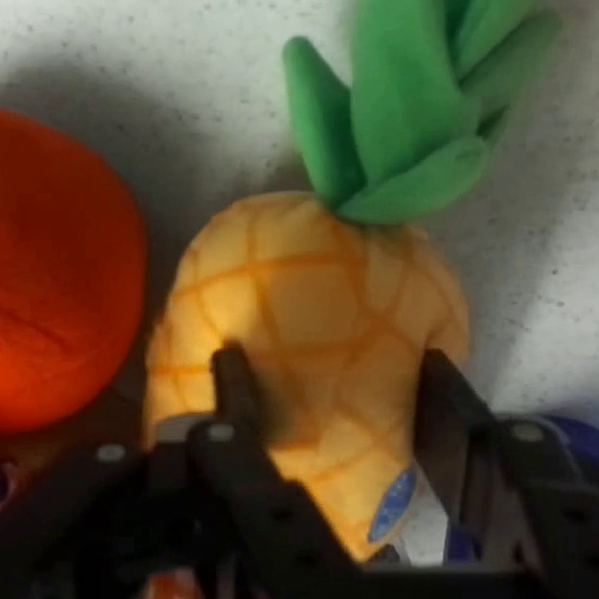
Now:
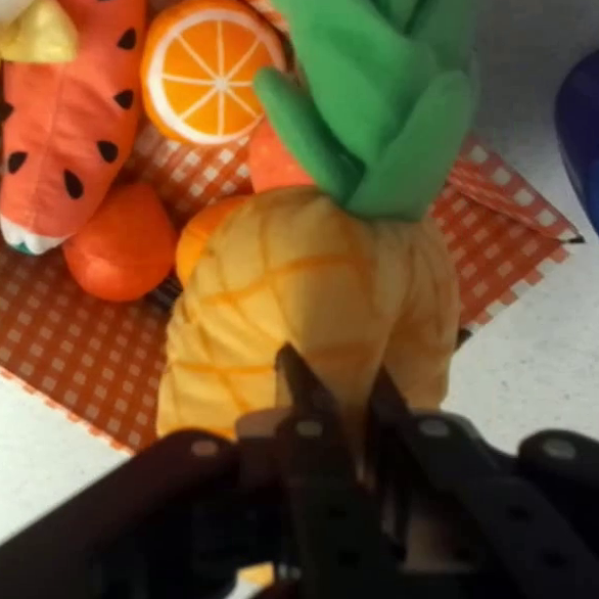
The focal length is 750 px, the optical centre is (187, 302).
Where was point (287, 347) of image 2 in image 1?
moved
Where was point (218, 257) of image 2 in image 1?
moved
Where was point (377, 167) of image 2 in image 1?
moved
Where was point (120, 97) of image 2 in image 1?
out of view
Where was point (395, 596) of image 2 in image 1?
on the gripper
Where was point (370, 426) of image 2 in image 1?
on the gripper
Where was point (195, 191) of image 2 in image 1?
hidden
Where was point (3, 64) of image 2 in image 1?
out of view
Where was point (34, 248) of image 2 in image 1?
out of view
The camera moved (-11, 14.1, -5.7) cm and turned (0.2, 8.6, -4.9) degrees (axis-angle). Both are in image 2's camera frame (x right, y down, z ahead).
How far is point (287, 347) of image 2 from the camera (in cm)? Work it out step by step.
In image 1: it moved, so can't triangulate
Depth ≈ 16.3 cm
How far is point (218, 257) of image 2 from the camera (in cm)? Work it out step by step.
In image 1: it moved, so can't triangulate
Depth ≈ 17.4 cm
